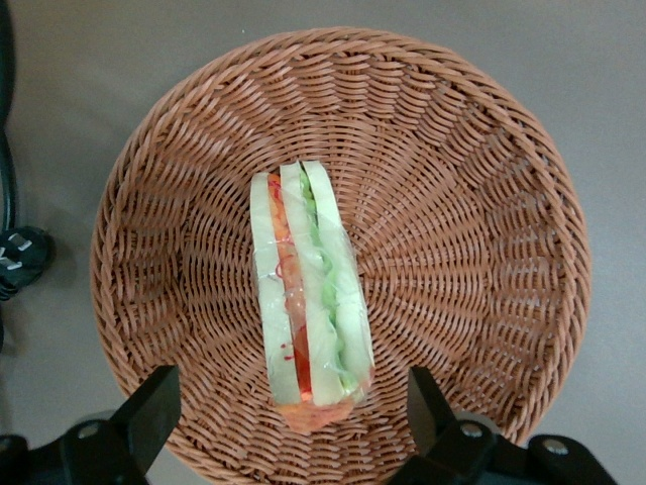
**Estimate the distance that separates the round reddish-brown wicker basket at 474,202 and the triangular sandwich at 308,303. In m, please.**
Approximately 0.146 m.

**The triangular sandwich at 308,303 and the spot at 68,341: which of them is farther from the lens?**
The spot at 68,341.

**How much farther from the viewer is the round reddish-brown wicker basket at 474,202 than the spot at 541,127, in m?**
Approximately 0.049 m.

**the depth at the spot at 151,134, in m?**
Approximately 0.223 m.

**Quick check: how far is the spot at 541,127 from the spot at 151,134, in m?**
Approximately 0.217 m.

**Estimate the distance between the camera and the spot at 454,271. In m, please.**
Approximately 0.263 m.

